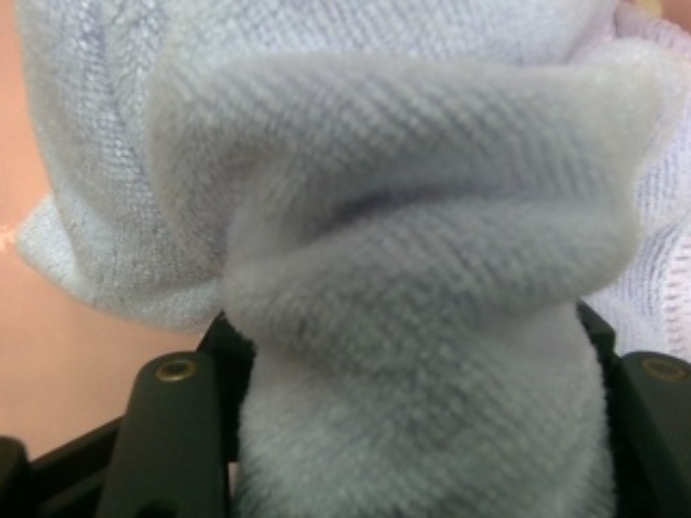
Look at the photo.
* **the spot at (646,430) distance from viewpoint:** 63 millimeters
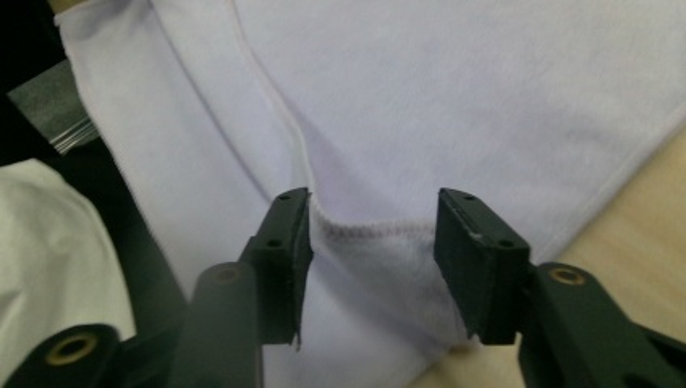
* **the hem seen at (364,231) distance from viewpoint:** 129 millimeters
